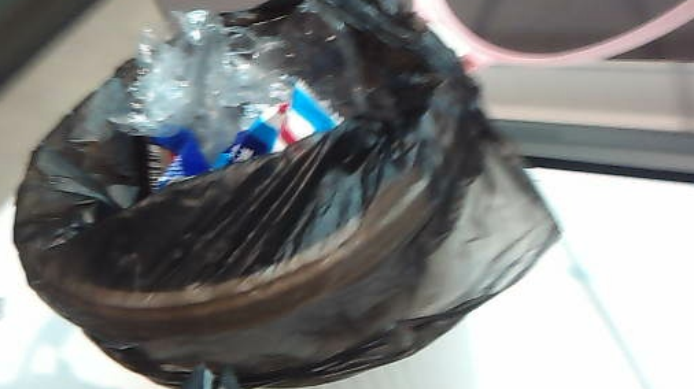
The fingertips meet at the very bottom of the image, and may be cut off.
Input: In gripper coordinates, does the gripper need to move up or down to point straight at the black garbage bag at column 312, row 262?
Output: The gripper should go down.
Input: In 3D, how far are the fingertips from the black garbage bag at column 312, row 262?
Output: Estimated at 15.1 cm.
